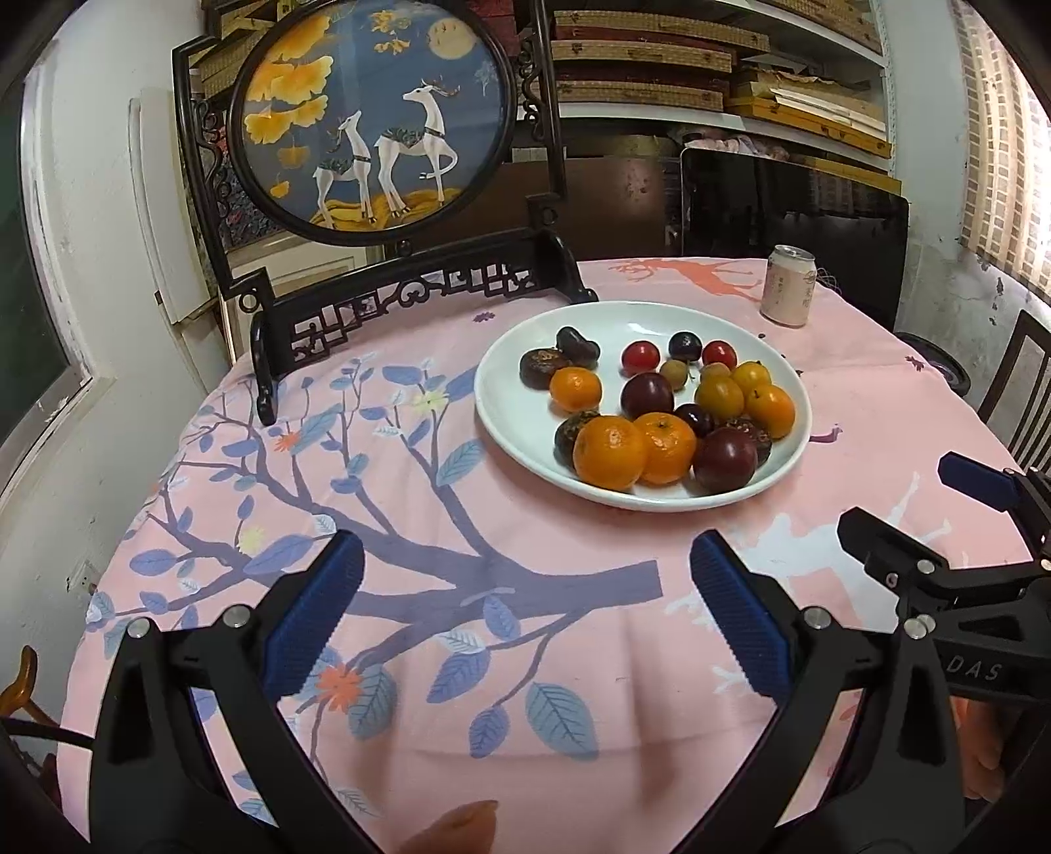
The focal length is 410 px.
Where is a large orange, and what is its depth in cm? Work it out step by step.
Pixel: (611, 449)
Opposite edges: (601, 487), (619, 416)
Size in the image = √((619 - 601)² + (487 - 416)²) = 73 px
True size ≈ 3.9 cm
Depth = focal length × true size / size in the image = 410 × 3.9 / 73 = 21.9 cm
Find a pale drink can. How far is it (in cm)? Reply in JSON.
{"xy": [789, 268], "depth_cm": 36.8}
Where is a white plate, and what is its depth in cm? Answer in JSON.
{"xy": [519, 416], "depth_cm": 29.6}
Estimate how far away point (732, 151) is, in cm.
90.6
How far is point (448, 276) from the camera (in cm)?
43.3
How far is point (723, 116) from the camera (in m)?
0.856
